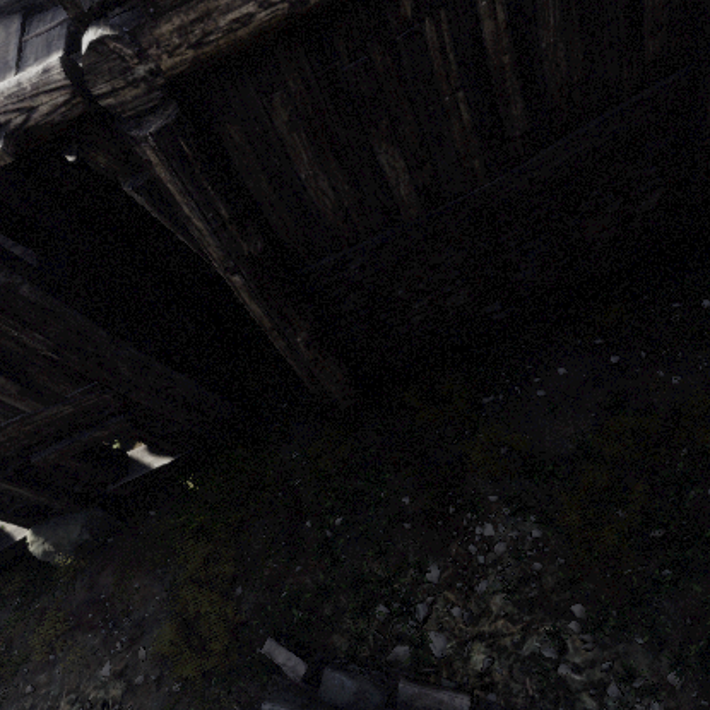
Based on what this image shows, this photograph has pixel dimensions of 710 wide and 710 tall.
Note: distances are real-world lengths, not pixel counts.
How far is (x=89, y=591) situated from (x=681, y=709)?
23.3ft

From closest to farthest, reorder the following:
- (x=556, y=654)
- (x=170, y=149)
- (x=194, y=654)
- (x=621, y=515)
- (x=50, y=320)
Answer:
(x=170, y=149) → (x=556, y=654) → (x=621, y=515) → (x=50, y=320) → (x=194, y=654)

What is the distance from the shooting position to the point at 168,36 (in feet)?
13.7

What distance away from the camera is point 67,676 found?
274 inches

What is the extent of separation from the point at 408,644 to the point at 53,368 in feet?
15.8

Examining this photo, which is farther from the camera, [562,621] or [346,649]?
[346,649]

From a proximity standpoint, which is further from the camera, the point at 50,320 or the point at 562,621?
the point at 50,320

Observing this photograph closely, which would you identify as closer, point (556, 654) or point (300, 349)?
point (556, 654)

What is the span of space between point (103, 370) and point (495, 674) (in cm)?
515

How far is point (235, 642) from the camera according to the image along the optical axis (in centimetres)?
616

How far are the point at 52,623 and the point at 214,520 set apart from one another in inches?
99.1

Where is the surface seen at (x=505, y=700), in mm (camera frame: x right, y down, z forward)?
(1423, 3244, 4892)

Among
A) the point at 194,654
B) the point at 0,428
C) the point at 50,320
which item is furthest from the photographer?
the point at 0,428

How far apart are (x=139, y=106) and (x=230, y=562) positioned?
5080 millimetres

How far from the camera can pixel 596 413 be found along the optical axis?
6158 millimetres

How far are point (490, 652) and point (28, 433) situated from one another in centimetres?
583

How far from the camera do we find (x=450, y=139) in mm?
5154

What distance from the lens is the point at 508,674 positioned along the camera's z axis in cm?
500

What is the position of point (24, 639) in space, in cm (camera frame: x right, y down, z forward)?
(-444, 388, 767)

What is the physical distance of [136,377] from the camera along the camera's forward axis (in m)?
6.51

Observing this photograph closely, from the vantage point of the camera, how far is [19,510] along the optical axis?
796 cm

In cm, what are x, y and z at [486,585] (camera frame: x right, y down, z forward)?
(140, 243, 554)

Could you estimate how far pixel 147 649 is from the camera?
6.71 metres
